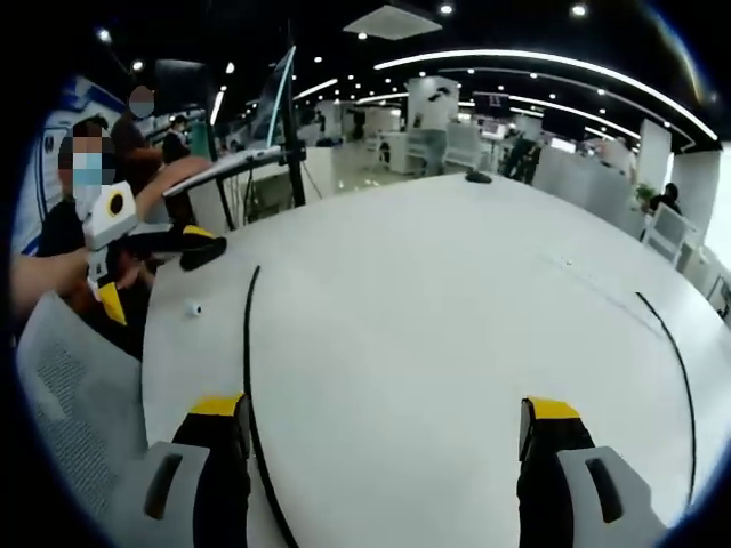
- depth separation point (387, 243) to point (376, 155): 388 centimeters
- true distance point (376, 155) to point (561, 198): 417 centimeters
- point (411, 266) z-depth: 32 centimeters
